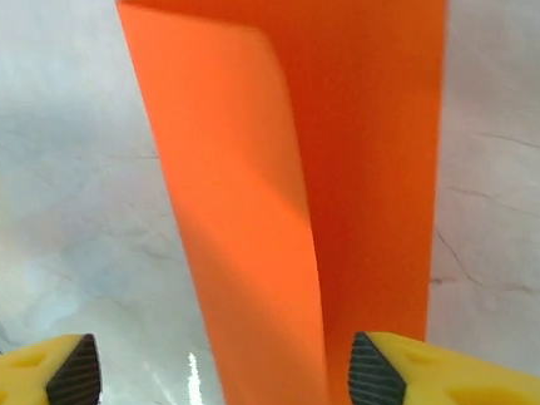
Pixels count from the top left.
> In the wrist camera, up or down from the end effector centerline, how far is the orange paper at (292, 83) (inches)?
up: 1.1 inches
> How far apart sideways are the gripper tips and the orange paper, and in what direction (inches)?
right: 0.9 inches
> Measured only along the gripper's pointing direction, how far away from the fingertips is the orange paper (inches)?
approx. 3.3 inches
